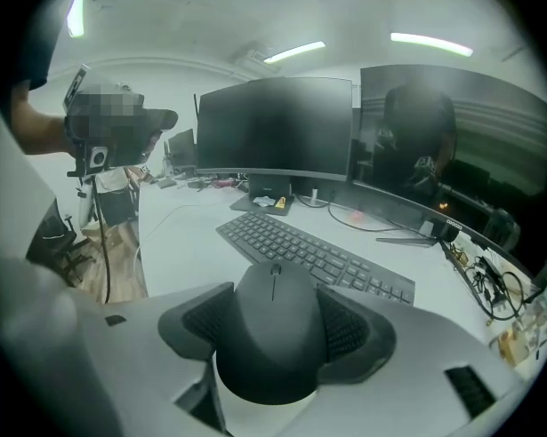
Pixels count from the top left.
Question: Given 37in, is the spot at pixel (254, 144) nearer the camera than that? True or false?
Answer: True.

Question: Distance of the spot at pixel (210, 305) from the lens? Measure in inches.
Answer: The depth is 2.6in.

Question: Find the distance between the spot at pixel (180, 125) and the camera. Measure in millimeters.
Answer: Depth: 1915mm.

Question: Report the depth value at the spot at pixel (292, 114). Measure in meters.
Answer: About 0.341m.

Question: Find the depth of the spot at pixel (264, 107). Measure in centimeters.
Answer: About 35.1cm.

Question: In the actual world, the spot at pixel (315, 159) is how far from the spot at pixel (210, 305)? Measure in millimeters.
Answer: 409mm

